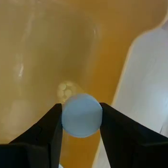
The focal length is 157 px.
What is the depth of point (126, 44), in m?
0.123
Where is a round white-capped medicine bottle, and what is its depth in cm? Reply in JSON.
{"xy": [81, 114], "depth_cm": 9.7}
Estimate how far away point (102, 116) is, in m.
0.099
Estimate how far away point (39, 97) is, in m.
0.164
